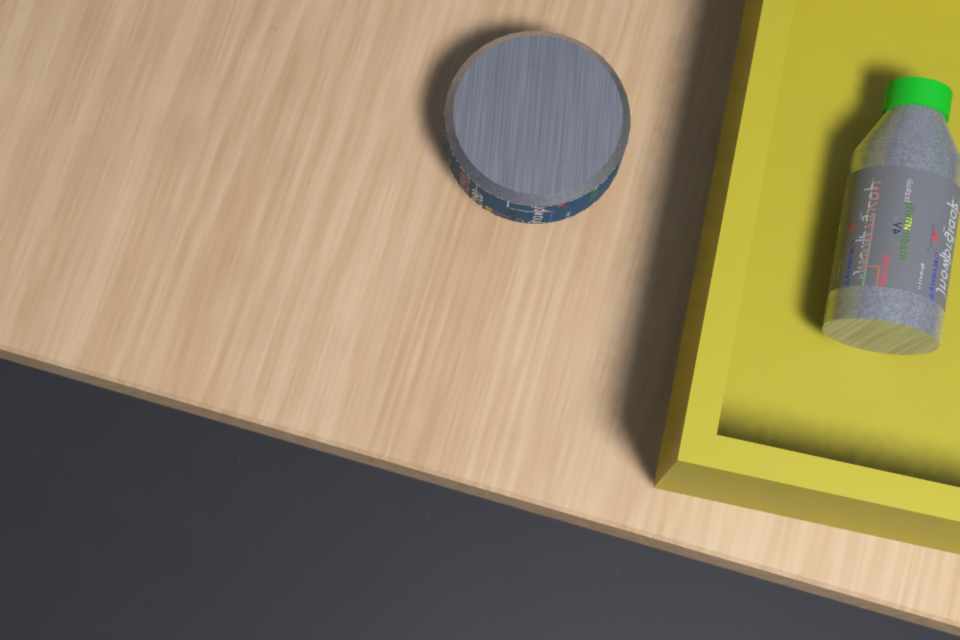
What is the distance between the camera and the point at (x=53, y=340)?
75.2 centimeters

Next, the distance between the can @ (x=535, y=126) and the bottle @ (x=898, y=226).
16.6 centimeters

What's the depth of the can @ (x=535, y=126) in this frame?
74.8 centimeters

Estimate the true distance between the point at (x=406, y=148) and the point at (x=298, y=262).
7.5 centimeters

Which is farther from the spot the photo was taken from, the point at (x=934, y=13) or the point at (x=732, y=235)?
the point at (x=934, y=13)

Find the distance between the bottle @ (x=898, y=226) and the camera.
72.1 centimeters

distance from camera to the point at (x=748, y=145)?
70.6 centimeters

